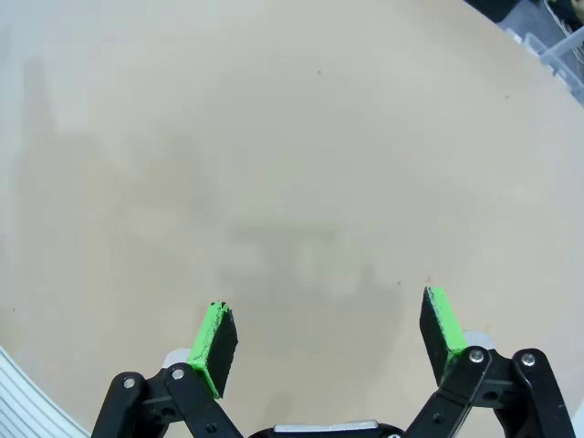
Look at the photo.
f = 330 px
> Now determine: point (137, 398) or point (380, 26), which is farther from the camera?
point (380, 26)
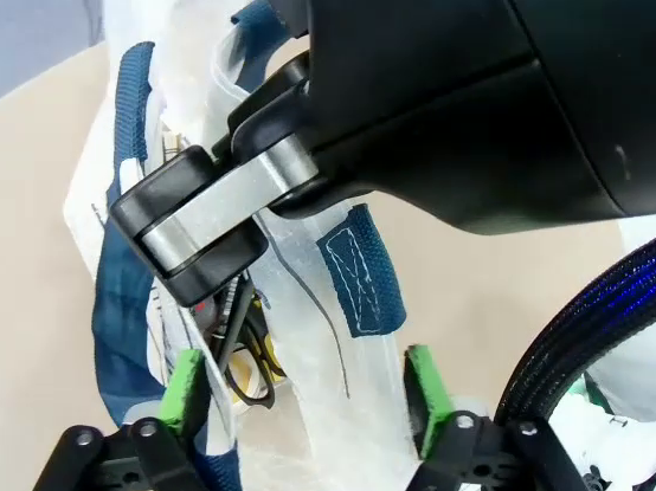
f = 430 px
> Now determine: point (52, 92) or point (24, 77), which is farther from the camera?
point (24, 77)
